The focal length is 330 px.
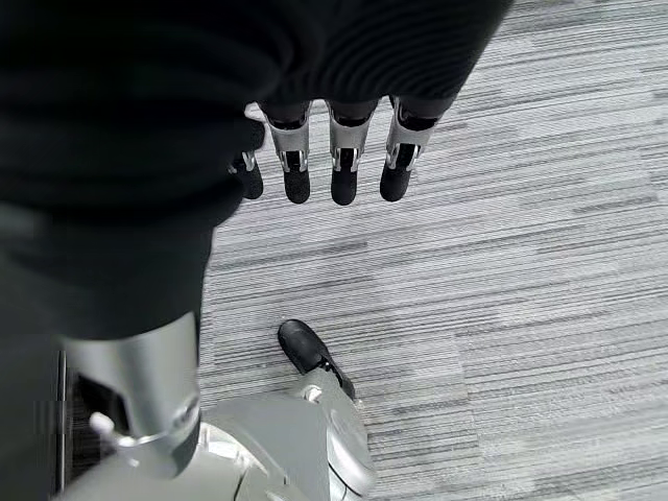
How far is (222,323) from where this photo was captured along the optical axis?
0.628 metres

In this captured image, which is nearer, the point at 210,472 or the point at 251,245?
the point at 210,472

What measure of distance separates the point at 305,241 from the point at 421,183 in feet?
0.857

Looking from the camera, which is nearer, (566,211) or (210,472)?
(210,472)

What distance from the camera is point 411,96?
0.307ft

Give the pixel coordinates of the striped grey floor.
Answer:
(522, 262)

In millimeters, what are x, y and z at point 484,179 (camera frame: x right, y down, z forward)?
(331, -173, 657)

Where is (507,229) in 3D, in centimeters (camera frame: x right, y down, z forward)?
(36.2, -7.1, 63.2)

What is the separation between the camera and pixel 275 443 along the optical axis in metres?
0.216

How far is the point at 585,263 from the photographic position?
60.9cm

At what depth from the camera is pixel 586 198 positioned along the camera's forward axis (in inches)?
25.03

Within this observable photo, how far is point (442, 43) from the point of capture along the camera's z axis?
2.94 inches

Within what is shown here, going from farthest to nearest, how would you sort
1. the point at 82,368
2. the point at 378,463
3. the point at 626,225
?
1. the point at 626,225
2. the point at 378,463
3. the point at 82,368

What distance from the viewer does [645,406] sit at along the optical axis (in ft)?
1.803

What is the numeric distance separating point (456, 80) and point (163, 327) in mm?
97

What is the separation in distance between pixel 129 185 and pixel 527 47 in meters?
0.950

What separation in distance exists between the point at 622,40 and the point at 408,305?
76.5 cm

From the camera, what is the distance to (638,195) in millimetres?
630
